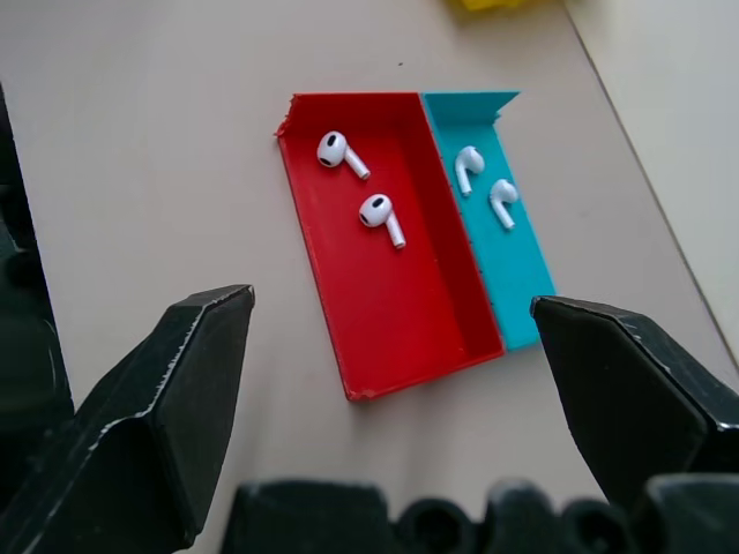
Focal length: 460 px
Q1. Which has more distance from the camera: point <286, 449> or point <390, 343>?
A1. point <390, 343>

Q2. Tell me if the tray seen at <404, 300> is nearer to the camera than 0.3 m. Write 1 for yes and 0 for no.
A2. 1

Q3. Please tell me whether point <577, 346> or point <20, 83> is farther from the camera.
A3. point <20, 83>

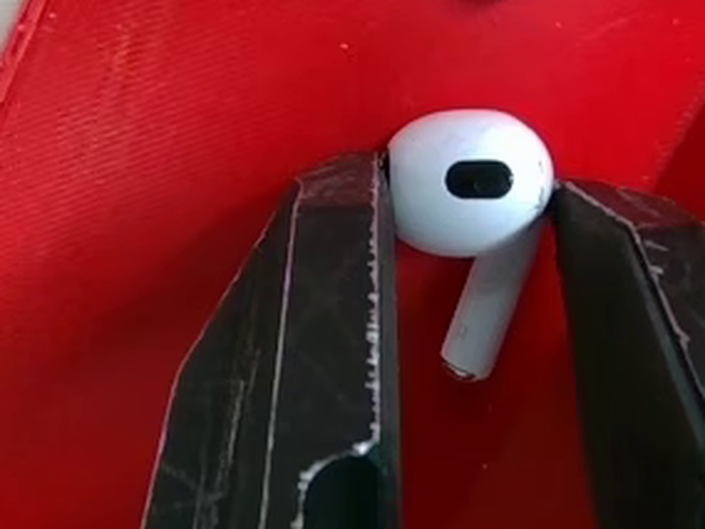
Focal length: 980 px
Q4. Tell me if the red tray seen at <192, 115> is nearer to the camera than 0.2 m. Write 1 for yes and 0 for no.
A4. 1

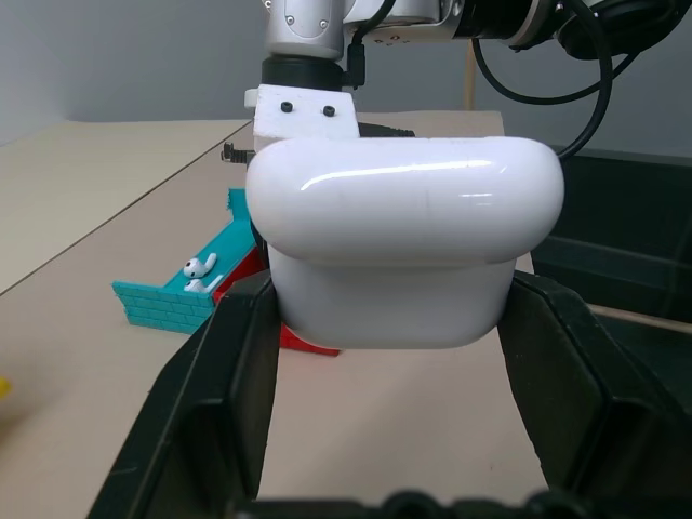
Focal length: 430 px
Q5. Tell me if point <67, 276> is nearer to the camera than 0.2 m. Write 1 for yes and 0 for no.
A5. 0

